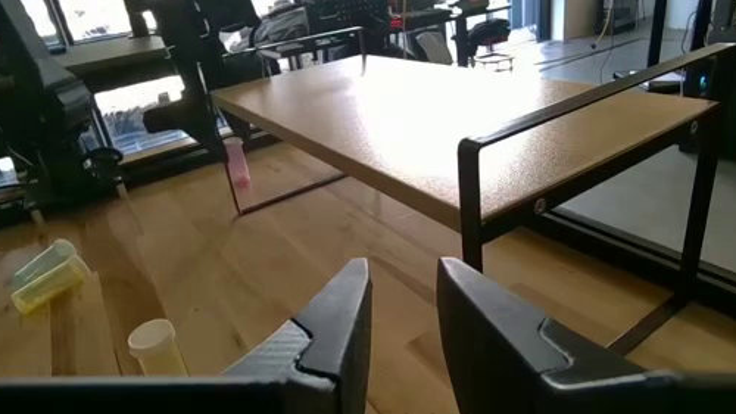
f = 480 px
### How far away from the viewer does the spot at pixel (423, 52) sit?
Around 3236 millimeters.

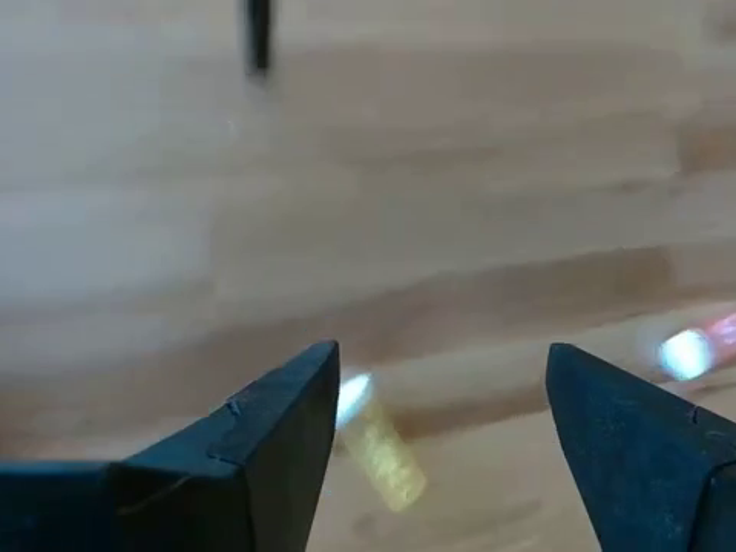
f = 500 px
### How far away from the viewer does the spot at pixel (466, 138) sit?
Around 288 millimeters.

